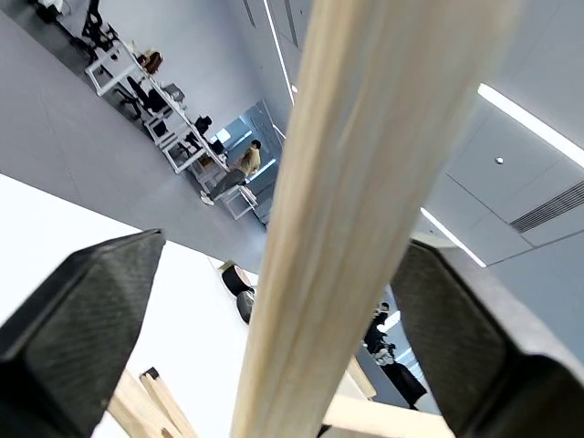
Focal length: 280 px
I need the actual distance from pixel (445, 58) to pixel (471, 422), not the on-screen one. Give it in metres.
Best guess: 0.074 m.
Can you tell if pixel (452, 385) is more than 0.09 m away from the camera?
Nope
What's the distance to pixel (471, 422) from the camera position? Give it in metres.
Estimated at 0.061 m.
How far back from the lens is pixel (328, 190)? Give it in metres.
Its depth is about 0.052 m.
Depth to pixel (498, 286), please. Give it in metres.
Maybe 0.059 m.
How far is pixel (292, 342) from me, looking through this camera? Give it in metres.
I'd say 0.064 m.
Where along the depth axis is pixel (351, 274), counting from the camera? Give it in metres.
0.058 m.
